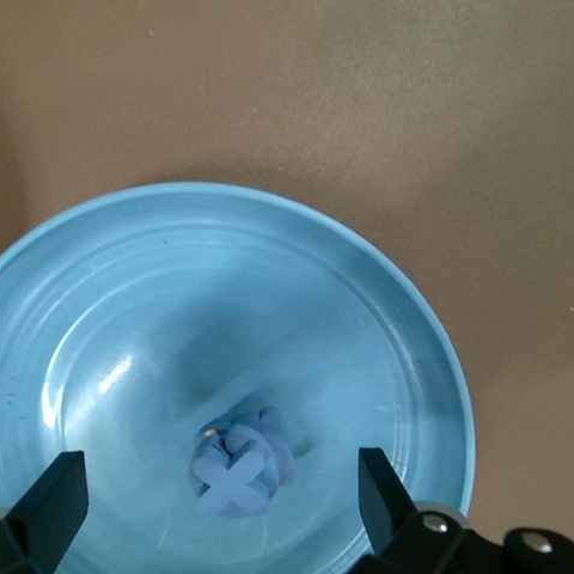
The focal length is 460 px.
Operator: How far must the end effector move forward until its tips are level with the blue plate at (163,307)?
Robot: Approximately 2.5 centimetres
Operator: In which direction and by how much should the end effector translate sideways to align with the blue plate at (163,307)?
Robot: Left 2.4 centimetres
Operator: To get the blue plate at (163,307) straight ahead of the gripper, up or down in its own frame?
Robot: Up
